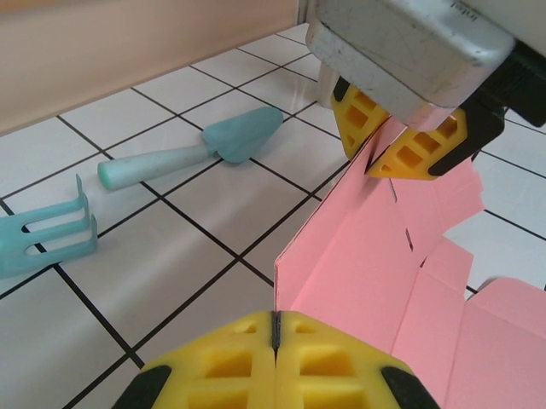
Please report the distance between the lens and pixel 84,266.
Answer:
25.7 cm
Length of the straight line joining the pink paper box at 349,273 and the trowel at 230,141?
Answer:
23.2 cm
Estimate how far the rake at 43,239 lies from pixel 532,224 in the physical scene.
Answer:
43.0 cm
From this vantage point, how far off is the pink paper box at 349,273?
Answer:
17.3 cm
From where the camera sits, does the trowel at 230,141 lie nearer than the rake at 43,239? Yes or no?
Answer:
no
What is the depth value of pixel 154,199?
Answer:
30.9 cm
